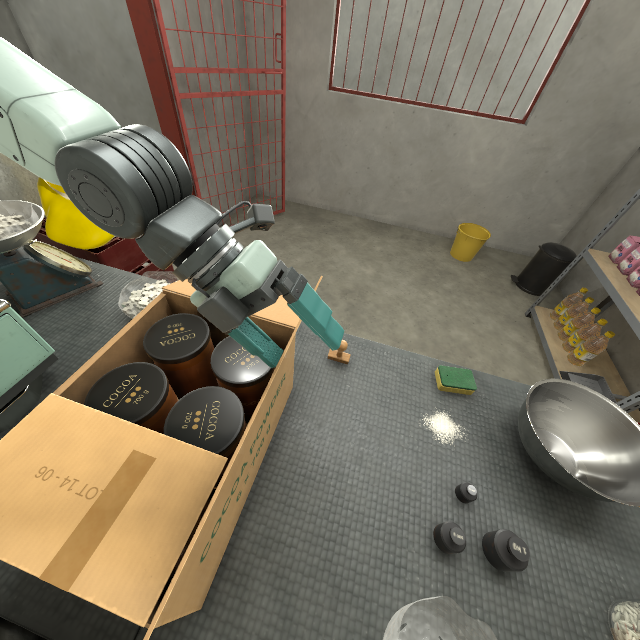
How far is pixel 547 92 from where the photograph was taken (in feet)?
6.469

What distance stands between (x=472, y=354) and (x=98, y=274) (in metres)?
2.011

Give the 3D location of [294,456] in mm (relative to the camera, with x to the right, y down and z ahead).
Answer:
(-56, 301, 611)

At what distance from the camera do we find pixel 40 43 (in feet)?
8.771

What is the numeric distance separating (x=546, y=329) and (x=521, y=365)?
36.1 cm

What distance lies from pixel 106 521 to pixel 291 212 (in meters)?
2.923

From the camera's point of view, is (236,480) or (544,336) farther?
(544,336)

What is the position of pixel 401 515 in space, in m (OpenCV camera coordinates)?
(0.164, 0.393, 0.556)

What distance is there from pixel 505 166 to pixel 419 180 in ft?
2.238

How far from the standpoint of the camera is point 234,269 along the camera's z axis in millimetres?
242

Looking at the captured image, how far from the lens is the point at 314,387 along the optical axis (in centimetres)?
73.0

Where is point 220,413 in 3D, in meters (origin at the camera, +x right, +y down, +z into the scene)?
(-0.162, 0.153, 0.452)

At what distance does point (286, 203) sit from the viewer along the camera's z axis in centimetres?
303.7

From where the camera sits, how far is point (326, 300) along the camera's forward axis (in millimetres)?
2047

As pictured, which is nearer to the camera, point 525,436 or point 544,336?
point 525,436

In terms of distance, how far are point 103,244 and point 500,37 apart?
174.80 inches

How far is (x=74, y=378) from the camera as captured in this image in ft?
1.458

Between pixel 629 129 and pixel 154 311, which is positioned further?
pixel 629 129

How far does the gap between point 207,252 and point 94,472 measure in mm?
342

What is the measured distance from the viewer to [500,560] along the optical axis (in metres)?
0.492

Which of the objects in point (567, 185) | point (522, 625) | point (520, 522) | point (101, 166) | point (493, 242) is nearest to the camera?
point (101, 166)

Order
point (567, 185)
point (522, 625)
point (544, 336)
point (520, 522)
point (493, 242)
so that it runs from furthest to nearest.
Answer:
point (493, 242), point (567, 185), point (544, 336), point (520, 522), point (522, 625)

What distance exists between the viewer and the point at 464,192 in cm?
254.9
